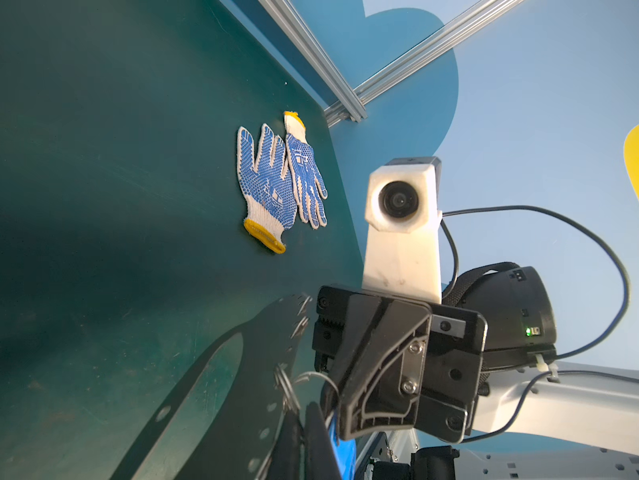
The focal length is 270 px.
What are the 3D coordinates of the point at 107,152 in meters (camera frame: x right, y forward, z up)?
(-0.181, 0.222, 0.069)

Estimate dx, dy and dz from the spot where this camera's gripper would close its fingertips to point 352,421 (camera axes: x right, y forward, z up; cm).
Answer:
(2.1, 1.7, -0.9)

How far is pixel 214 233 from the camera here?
0.296m

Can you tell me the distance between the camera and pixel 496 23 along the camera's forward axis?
2.127ft

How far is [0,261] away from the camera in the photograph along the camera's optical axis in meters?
0.145

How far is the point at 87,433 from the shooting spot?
151 millimetres

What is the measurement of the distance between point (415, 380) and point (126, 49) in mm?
372

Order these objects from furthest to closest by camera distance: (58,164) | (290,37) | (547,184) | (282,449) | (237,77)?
(547,184) > (290,37) > (237,77) > (58,164) > (282,449)

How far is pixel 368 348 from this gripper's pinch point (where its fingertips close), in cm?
5.4

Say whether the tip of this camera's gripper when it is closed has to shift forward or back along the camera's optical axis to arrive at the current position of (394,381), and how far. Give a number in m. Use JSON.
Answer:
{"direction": "forward", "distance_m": 0.051}

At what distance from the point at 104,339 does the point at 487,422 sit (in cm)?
30.7

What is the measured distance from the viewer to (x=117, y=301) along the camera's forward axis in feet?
0.628

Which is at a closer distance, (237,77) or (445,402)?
(445,402)

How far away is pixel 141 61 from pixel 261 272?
247 mm

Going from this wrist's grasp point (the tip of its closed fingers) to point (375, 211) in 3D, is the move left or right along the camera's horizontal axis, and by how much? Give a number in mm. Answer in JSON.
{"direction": "right", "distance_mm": 39}

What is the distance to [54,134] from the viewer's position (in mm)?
193

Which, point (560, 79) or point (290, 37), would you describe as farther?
point (560, 79)

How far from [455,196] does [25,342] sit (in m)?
0.732

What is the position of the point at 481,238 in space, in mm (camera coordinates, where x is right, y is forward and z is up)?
(361, 638, -2)

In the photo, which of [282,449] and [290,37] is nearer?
[282,449]

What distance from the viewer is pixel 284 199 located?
0.443m

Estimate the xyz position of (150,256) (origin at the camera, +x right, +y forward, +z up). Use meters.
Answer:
(-0.150, 0.225, -0.014)

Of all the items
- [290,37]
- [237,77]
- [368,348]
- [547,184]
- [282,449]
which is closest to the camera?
[282,449]

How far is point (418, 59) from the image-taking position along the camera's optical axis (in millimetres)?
697

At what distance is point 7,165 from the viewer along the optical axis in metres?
0.164

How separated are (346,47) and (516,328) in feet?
2.061

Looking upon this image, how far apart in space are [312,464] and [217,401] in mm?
216
